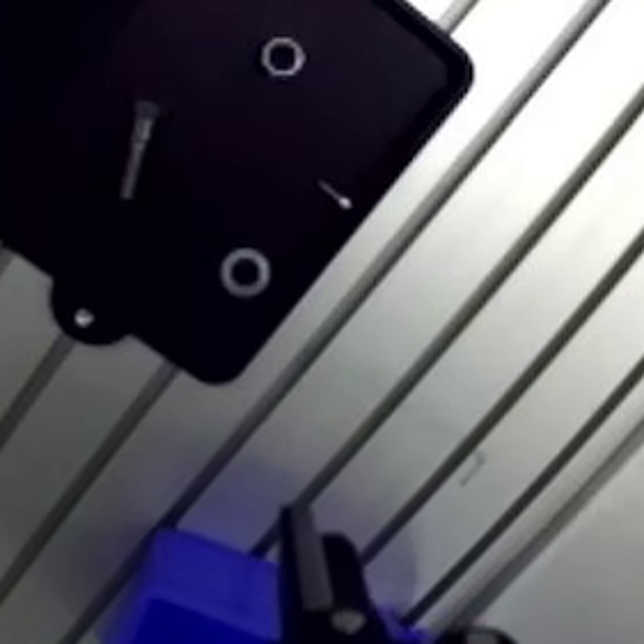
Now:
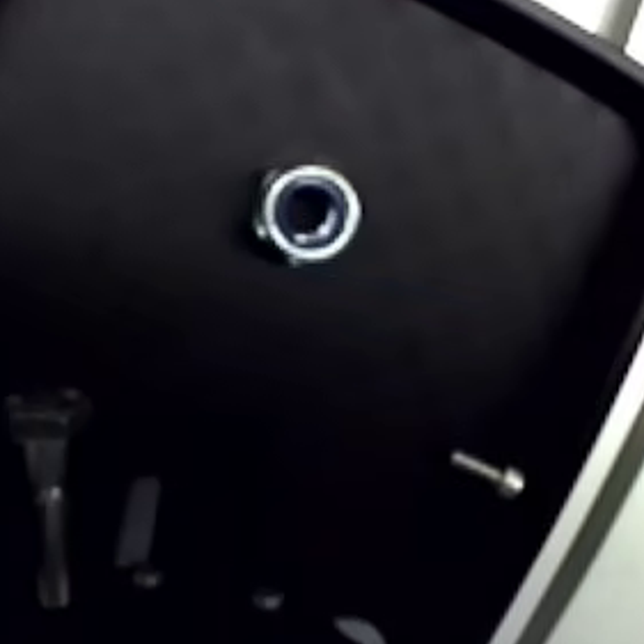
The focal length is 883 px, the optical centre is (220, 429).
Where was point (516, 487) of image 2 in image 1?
[346, 205]
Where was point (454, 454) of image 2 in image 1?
[319, 181]
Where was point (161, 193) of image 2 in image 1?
[224, 34]
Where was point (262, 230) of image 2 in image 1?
[260, 57]
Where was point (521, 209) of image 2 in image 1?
[379, 83]
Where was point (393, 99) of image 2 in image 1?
[332, 22]
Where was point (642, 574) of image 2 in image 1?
[415, 290]
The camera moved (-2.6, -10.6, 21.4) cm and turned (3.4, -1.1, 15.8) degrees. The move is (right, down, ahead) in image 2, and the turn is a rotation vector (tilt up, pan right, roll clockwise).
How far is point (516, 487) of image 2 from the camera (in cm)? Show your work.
In image 1: (346, 205)
Lens distortion: too large to triangulate
Depth by eye ≈ 18.4 cm
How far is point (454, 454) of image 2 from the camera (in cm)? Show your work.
In image 1: (319, 181)
Lens distortion: too large to triangulate
Depth by eye ≈ 18.8 cm
